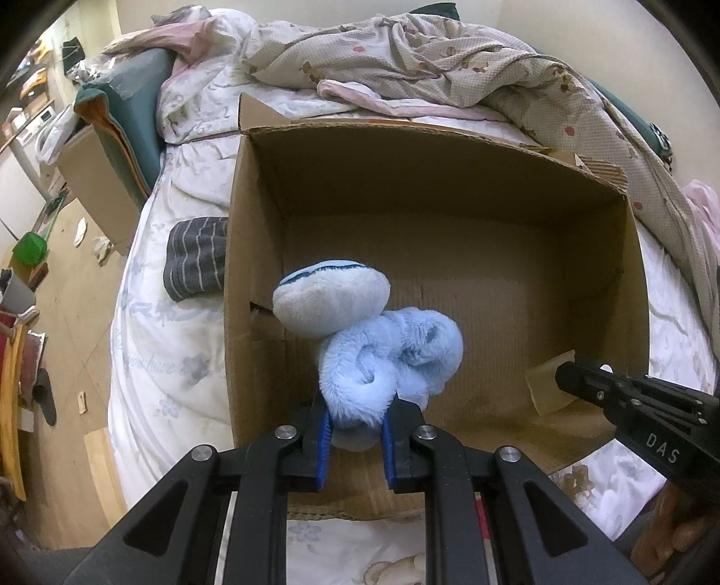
Question: Quick one: depth of the folded grey striped cloth @ (196, 257)?
Answer: Around 230 millimeters.

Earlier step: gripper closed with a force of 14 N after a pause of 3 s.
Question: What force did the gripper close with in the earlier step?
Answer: The gripper closed with a force of 14 N.

Question: If I drew a straight line from pixel (266, 198) to the bed @ (153, 342), how long would it be?
Answer: Around 180 millimeters.

Question: The light blue plush toy @ (387, 360) — depth?
Answer: Around 111 millimeters.

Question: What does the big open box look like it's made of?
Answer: Brown corrugated cardboard

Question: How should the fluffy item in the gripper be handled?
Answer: Squeeze it gently but firmly enough that the soft fabric doesn't slip, and lift it clear of the box's sides.

Question: What's the as-the-crow-flies distance from the light blue plush toy @ (387, 360) to the folded grey striped cloth @ (196, 257)?
Answer: Around 215 millimeters.

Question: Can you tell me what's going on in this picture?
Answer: A black gripper with blue-lined tips is holding a fluffy light blue and white item over an open box on a bed, with rumpled bedding around it and a cluttered floor off to the left.

